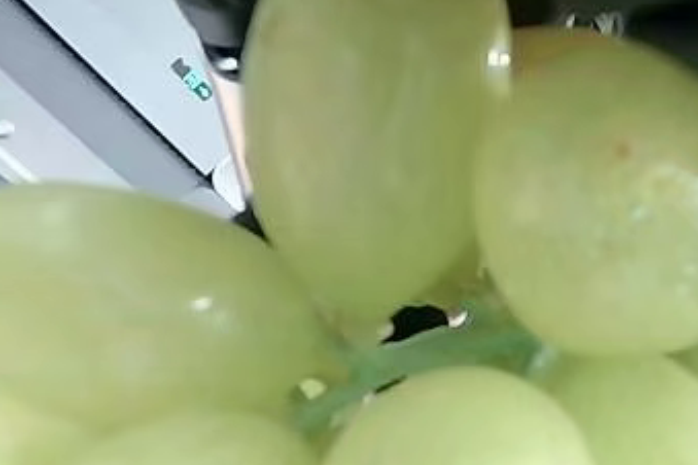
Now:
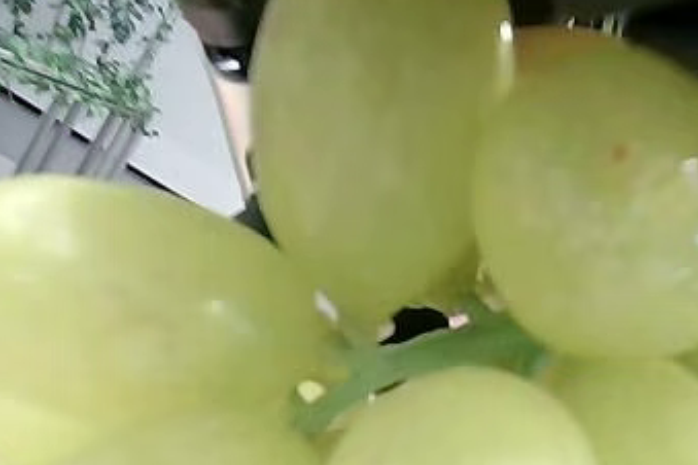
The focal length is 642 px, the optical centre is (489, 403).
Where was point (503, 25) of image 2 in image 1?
moved
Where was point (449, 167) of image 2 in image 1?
moved
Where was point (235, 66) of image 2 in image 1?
on the gripper
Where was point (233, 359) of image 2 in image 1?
moved
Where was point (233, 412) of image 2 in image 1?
moved
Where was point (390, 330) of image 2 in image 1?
on the gripper
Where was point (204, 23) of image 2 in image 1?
on the gripper
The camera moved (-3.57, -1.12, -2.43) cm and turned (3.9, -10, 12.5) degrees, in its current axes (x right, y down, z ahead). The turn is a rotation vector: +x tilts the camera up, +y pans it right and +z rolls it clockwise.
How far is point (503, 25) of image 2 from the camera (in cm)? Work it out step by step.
In image 1: it moved, so can't triangulate
Depth: about 5.7 cm
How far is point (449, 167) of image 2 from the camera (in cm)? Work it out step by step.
In image 1: it moved, so can't triangulate
Depth: about 6.0 cm
